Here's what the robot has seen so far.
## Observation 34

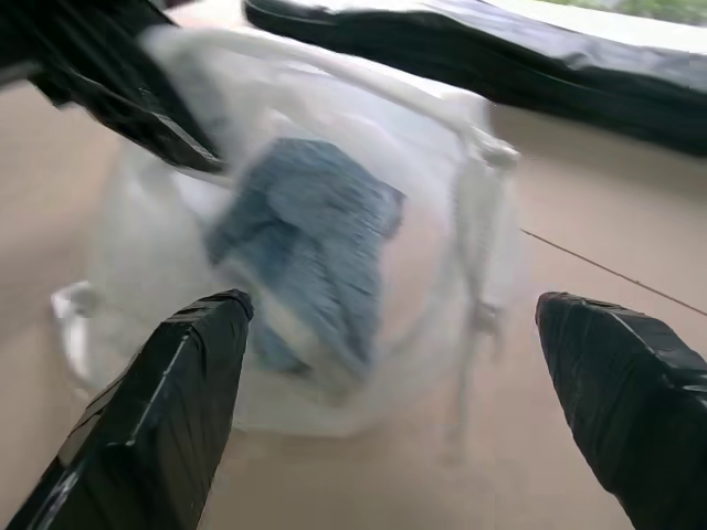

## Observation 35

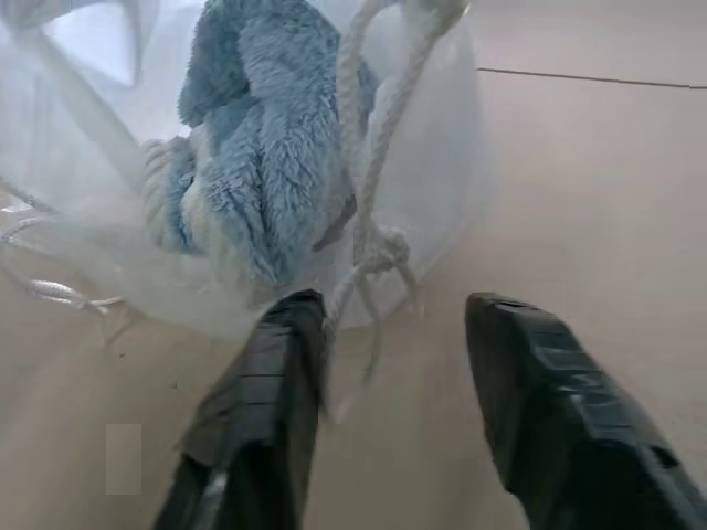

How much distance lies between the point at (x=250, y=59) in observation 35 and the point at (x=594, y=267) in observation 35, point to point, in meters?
About 0.118 m.
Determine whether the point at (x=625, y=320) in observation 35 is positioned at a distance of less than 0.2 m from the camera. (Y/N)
Y.
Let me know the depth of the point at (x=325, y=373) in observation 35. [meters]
About 0.088 m.
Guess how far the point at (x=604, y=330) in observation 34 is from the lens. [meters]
About 0.077 m.
